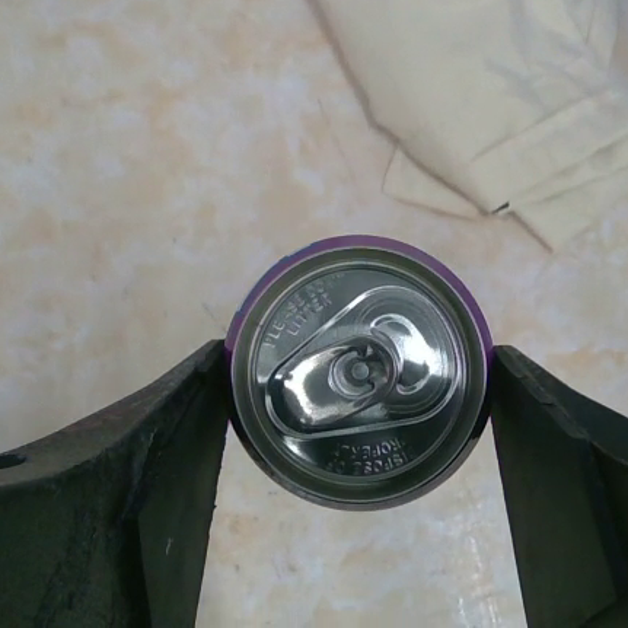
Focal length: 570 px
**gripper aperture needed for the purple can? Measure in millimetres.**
55 millimetres

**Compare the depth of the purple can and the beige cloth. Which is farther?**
The beige cloth

